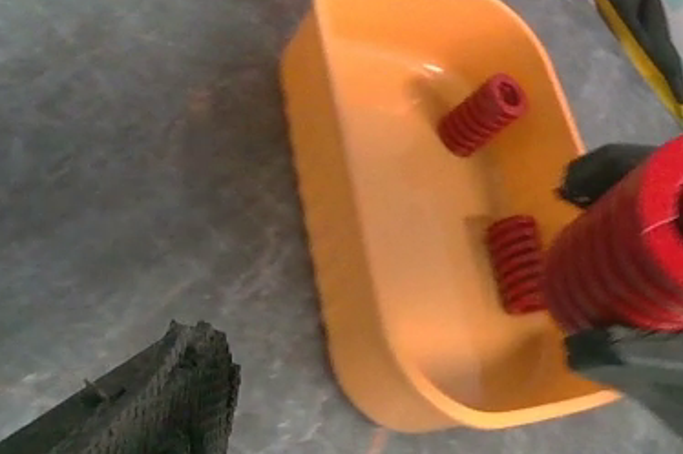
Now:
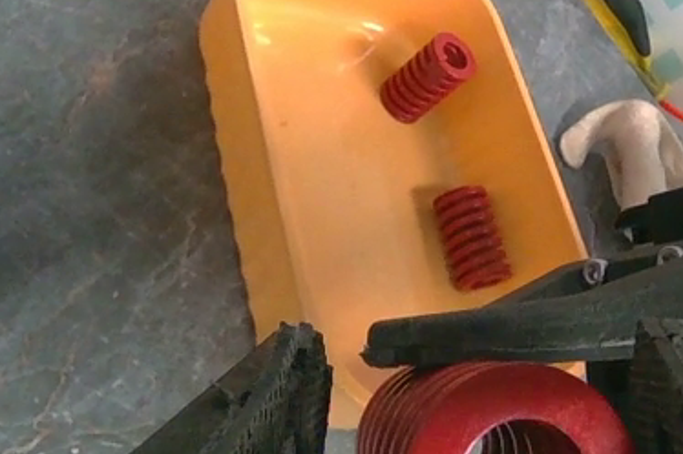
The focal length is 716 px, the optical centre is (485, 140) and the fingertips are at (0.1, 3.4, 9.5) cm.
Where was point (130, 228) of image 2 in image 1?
[220, 239]
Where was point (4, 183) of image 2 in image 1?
[116, 193]
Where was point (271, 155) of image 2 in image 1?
[350, 177]
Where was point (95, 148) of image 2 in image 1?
[191, 166]
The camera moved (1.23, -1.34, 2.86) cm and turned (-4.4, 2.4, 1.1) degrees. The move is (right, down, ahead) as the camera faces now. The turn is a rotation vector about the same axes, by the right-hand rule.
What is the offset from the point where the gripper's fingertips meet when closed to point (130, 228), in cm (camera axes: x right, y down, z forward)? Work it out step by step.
In image 1: (220, 239)
Lens distortion: small
Without the rotation = (220, 239) rotated by (4.4, -2.4, -1.1) degrees = (189, 190)
Parallax in x = 189 - 130 = 59 px
Pixels from centre = 189 - 485 = -296 px
Depth = (focal length * move right - pixels from centre * move ahead) / parallax = (716 * 1.23 - (-296) * 2.86) / 59 = (880.68 - (-846.56)) / 59 = 1727.24 / 59 = 29.3 cm
Right of the camera ~ -14.7 cm
Down from the camera ~ 3.6 cm
Offset = (right, down, depth) - fingertips = (-14.7, 3.6, 29.3) - (0.1, 3.4, 9.5) = (-14.8, 0.2, 19.8) cm
Between the fingers? no
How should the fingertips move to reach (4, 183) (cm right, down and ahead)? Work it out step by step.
In image 1: (116, 193)
Lens distortion: small
Without the rotation = (116, 193) rotated by (4.4, -2.4, -1.1) degrees = (79, 146)
Parallax in x = 79 - 4 = 75 px
Pixels from centre = 79 - 485 = -406 px
Depth = (focal length * move right - pixels from centre * move ahead) / parallax = (716 * 1.23 - (-406) * 2.86) / 75 = (880.68 - (-1161.16)) / 75 = 2041.84 / 75 = 27.2 cm
Right of the camera ~ -18.6 cm
Down from the camera ~ 1.6 cm
Offset = (right, down, depth) - fingertips = (-18.6, 1.6, 27.2) - (0.1, 3.4, 9.5) = (-18.7, -1.8, 17.7) cm
Between the fingers? no
